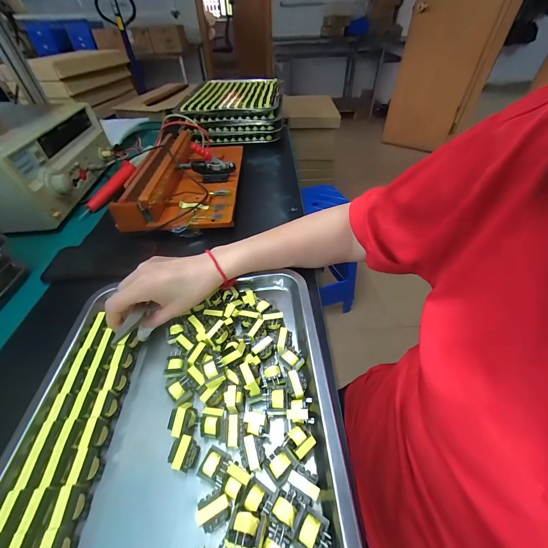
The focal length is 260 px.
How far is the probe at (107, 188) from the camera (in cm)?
56.7
